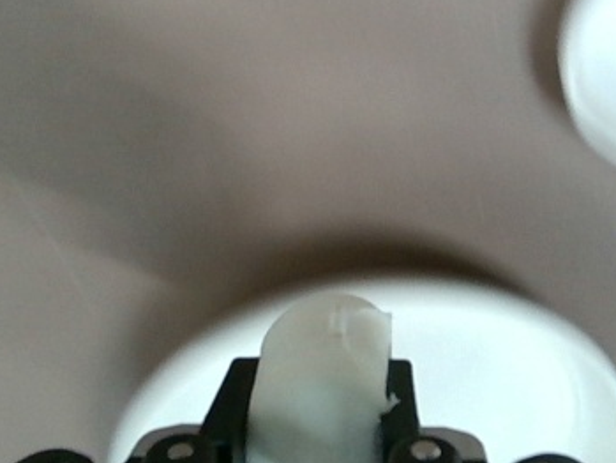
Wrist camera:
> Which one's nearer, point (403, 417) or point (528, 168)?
Point (403, 417)
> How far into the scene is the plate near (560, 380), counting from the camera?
Around 0.256 m
